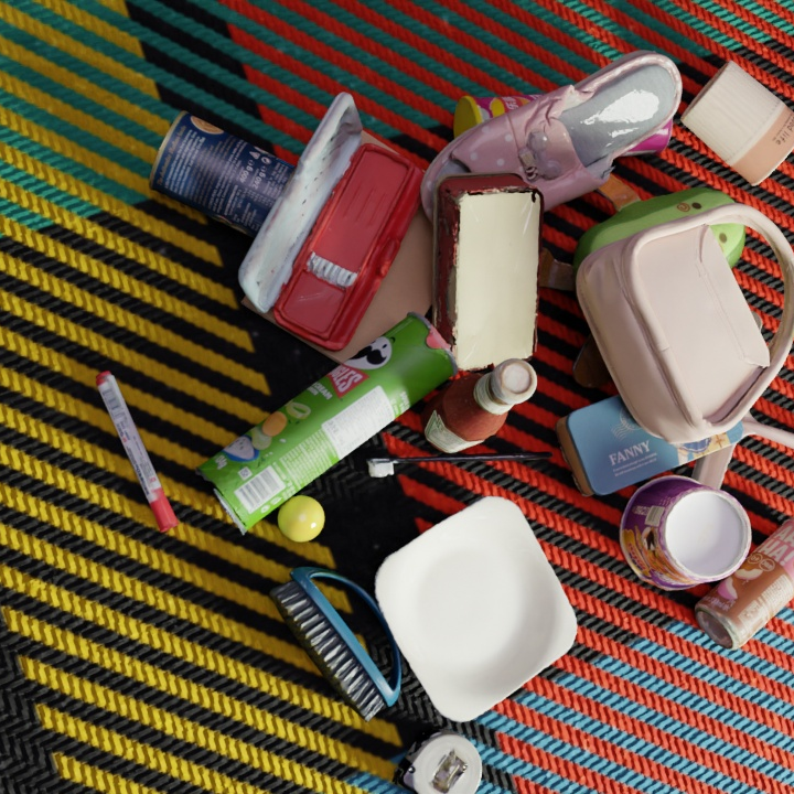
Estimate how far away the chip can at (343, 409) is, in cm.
88.0
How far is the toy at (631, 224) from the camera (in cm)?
99.6
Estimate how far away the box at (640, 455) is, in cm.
97.6
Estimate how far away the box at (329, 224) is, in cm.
89.7
